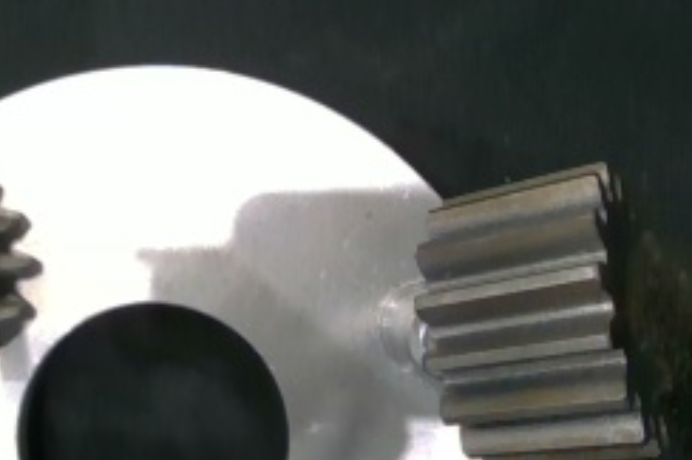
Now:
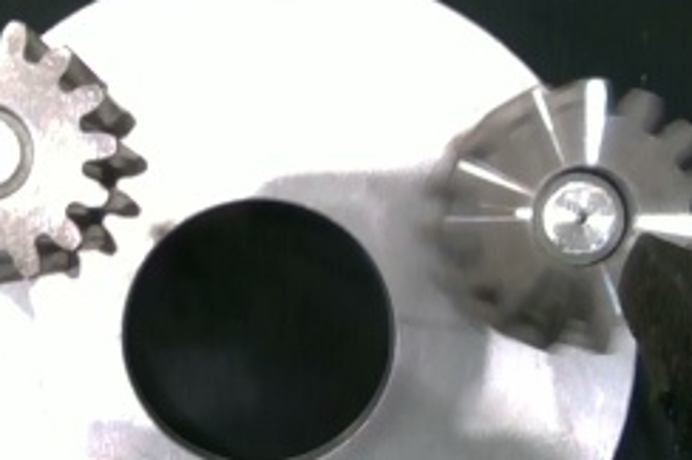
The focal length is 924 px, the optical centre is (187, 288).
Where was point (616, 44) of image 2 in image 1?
[480, 145]
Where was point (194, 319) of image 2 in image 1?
[86, 422]
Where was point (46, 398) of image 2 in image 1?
out of view
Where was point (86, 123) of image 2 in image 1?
out of view
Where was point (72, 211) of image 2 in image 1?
out of view
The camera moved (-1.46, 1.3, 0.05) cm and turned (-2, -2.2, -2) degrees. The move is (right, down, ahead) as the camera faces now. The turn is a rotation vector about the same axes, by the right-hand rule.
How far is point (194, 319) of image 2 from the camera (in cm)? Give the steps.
In image 1: (86, 422)
Lens distortion: small
Corrected for the turn = (86, 422) rotated by (2, 2.2, 2) degrees = (118, 386)
Parallax in x = 118 - 194 = -76 px
Pixels from centre = 118 - 187 = -69 px
Depth = (focal length * move right - pixels from centre * move ahead) / parallax = (924 * (-1.46) - (-69) * 0.05) / (-76) = (-1349.04 - (-3.45)) / (-76) = -1345.59 / (-76) = 17.7 cm
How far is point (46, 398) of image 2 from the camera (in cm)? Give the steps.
In image 1: out of view, so can't triangulate
Estimated depth ~ 17.5 cm
